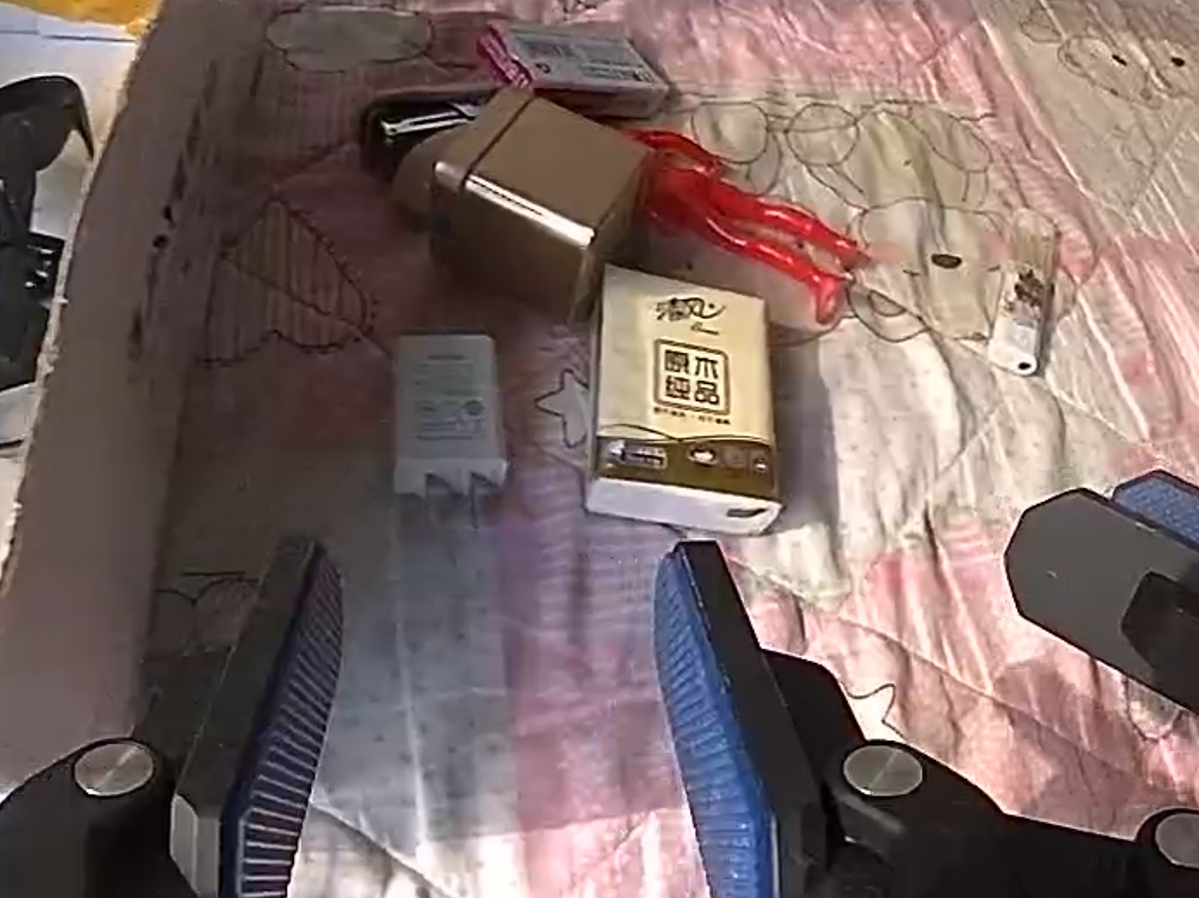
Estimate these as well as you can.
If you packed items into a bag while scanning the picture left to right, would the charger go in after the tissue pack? no
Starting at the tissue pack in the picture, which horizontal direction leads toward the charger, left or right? left
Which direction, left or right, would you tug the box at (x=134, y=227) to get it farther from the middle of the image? left
